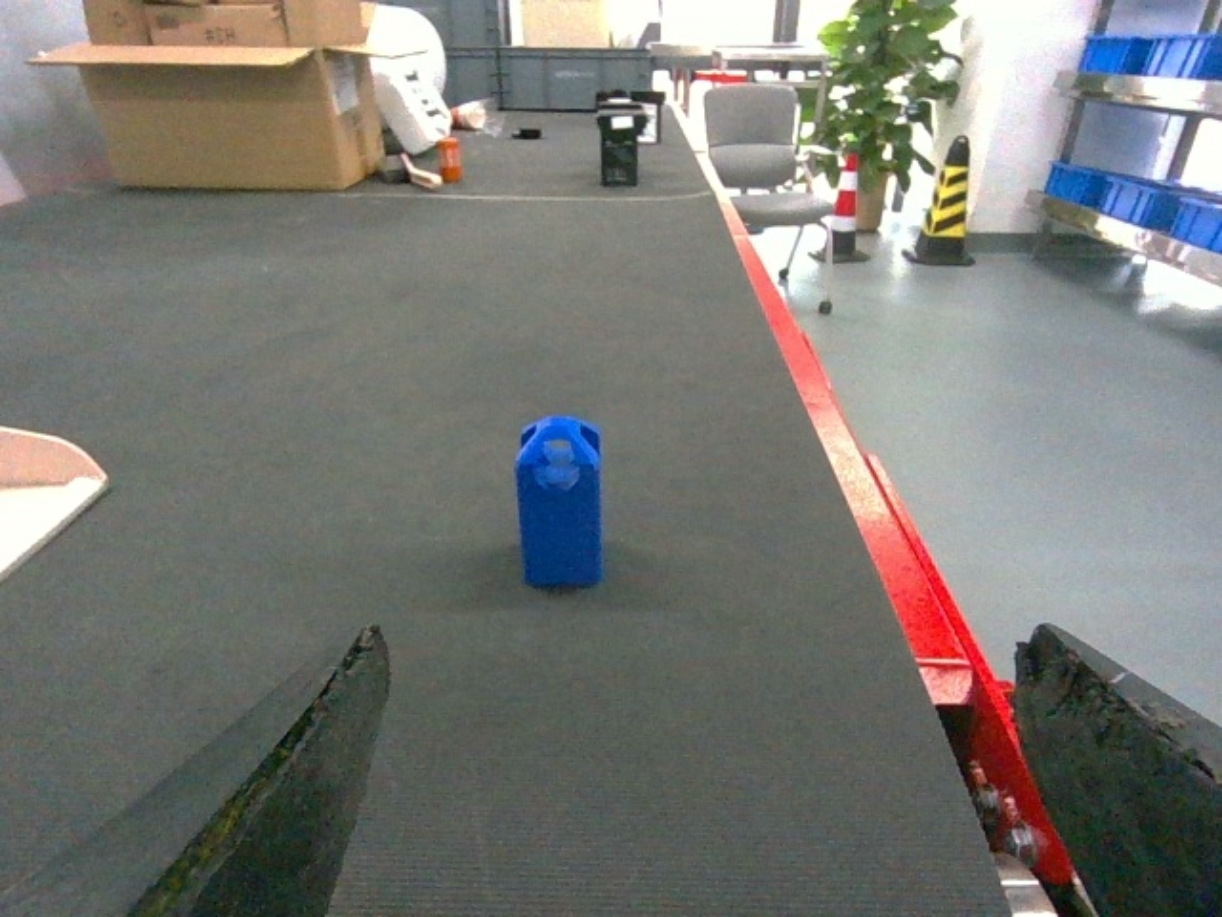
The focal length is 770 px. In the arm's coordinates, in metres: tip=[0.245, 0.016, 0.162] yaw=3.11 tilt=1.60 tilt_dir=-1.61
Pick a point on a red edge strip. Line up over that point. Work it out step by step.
Red edge strip: at (957, 673)
Where the gripper would land: below the picture
Error right in the picture ~ 0.160 m
Error up in the picture ~ 0.223 m
Picture right, in the arm's axes = (cos(yaw), sin(yaw)) = (cos(3.11), sin(3.11)) = (-1.000, 0.032)
Picture up, in the arm's axes = (-sin(yaw), cos(yaw)) = (-0.032, -1.000)
Move = error right * picture right + error up * picture up = 0.160 * (-1.000, 0.032) + 0.223 * (-0.032, -1.000) = (-0.167, -0.218) m
Target = tip + move = (0.245, 0.016) + (-0.167, -0.218) = (0.078, -0.202) m
Length of the move = sqrt((-0.167)**2 + (-0.218)**2) = 0.275 m
Lined up before moving (within 0.02 m)? 0.275 >= 0.02, so no
